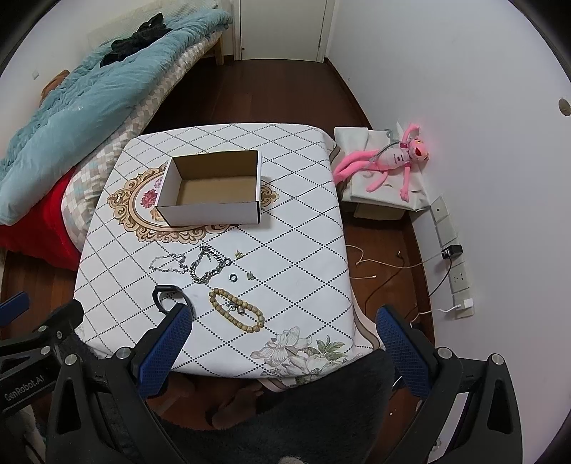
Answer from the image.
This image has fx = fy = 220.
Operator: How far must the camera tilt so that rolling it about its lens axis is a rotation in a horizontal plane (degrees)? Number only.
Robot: 27
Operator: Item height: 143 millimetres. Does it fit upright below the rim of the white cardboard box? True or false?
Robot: False.
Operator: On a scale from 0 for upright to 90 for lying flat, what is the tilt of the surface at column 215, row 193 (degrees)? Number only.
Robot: 89
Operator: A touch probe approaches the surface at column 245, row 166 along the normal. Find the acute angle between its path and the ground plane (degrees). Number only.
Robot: 4
